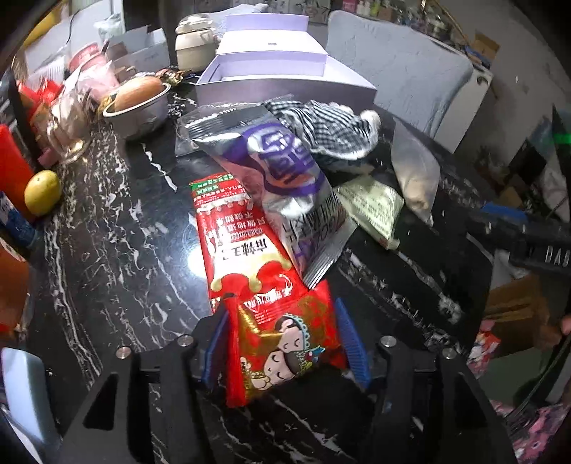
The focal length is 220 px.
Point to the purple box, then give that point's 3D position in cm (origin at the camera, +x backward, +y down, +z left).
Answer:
[286, 84], at (-20.0, -17.6, -0.1)

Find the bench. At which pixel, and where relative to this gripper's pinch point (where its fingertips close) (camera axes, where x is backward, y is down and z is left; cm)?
(107, 250), offset (-0.8, -2.7, 14.7)

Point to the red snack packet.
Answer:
(286,343)

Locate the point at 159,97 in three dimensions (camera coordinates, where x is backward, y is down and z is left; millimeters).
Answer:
(-189, -173, 150)

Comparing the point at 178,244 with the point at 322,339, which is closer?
the point at 322,339

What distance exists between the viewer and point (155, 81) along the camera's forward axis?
182 mm

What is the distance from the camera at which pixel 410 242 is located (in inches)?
6.30

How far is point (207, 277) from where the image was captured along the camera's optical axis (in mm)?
128

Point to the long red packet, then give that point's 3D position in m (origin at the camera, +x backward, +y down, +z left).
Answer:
(236, 236), at (-0.141, -0.004, 0.032)

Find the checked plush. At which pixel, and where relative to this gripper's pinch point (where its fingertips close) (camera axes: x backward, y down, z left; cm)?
(328,132), offset (-1.1, -11.3, -3.2)

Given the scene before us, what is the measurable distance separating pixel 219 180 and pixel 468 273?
236 millimetres

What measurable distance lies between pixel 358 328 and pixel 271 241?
0.079 meters

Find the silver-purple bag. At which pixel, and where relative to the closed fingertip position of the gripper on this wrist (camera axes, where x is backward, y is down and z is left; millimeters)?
[286, 186], offset (15, -64, -1)

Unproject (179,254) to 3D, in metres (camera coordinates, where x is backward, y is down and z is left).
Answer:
(-0.143, 0.009, 0.074)

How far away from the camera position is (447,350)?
0.197 ft

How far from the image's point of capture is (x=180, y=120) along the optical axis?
0.179 metres

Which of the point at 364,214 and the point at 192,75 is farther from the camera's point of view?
the point at 192,75

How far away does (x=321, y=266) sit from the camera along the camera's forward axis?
0.140 m

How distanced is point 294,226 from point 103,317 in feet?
0.497

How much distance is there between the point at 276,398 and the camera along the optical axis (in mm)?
100

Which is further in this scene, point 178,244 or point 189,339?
point 178,244

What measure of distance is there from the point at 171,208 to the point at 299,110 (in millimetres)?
127

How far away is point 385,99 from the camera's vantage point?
18.05 inches
